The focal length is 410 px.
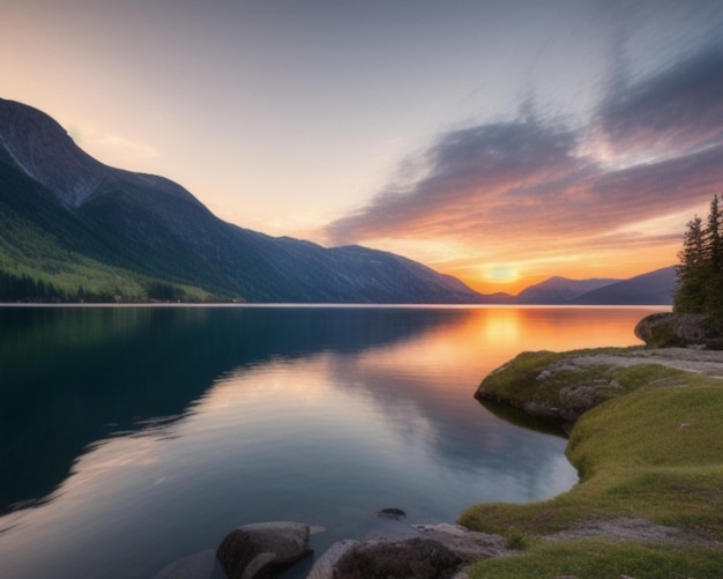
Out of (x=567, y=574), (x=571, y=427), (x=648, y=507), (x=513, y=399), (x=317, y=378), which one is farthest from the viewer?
(x=317, y=378)

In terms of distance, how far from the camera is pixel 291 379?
64750 millimetres

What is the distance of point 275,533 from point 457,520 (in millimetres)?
9009

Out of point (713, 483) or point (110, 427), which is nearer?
point (713, 483)

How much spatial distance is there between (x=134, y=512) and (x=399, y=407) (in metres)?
31.7

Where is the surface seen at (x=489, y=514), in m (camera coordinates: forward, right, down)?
(20.31, 6.35, 11.21)

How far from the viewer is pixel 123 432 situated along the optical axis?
127 feet

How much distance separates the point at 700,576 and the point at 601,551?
2.59 m

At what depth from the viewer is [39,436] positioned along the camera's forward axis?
37344mm

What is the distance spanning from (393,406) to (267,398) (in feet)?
53.9

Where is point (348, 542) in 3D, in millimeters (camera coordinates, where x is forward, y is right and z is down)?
(18016, -586, 11166)

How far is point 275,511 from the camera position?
2409 centimetres

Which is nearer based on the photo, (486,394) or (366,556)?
(366,556)

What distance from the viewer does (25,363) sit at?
70.7 meters

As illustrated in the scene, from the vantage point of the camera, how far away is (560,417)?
142 feet

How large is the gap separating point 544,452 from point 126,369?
2622 inches

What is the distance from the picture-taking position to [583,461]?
1168 inches

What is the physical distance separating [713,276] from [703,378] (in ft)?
160

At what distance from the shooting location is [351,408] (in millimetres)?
49094

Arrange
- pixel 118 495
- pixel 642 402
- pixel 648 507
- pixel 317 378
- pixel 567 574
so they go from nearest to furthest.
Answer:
pixel 567 574
pixel 648 507
pixel 118 495
pixel 642 402
pixel 317 378

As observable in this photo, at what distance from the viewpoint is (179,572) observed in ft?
59.3

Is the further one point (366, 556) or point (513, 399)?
point (513, 399)

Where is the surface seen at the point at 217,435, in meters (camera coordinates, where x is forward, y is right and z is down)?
(38.34, -13.51, 13.67)
